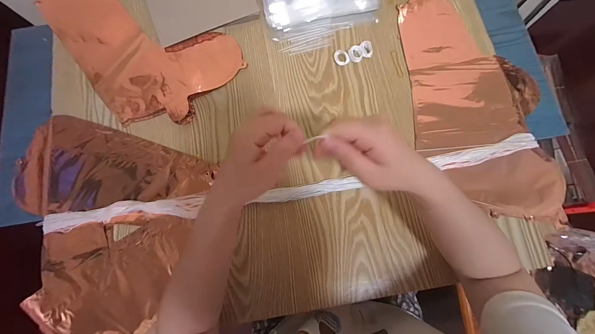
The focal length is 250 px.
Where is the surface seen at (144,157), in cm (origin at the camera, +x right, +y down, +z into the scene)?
(-26.0, -1.7, 42.4)

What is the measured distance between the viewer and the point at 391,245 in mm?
383

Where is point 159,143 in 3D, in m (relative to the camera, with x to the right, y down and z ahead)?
(-0.237, -0.040, 0.431)

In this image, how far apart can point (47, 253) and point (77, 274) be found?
5.3cm

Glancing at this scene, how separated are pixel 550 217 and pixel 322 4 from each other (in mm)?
527

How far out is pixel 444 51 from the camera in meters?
0.442

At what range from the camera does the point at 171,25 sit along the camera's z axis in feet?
1.554

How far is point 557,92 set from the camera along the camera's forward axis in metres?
0.681

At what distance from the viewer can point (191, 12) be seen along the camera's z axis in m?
0.480

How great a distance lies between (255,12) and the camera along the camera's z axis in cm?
47.9

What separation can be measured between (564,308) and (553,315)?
60.4cm

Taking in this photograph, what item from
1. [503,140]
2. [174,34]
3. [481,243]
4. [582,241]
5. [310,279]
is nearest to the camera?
[481,243]

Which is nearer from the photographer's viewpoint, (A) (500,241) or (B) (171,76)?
(A) (500,241)

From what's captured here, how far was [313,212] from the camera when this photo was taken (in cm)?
39.7

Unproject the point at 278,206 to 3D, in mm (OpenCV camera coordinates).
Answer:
(-30, 64, 400)

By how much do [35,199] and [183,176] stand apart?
257 mm

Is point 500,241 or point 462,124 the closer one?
point 500,241

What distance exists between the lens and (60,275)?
0.381 m

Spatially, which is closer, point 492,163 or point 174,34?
point 492,163

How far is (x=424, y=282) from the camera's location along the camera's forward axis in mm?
371

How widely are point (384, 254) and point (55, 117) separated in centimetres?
61.4

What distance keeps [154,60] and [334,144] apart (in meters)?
0.425

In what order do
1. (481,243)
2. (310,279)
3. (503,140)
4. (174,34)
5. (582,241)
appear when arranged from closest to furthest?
(481,243), (310,279), (503,140), (174,34), (582,241)
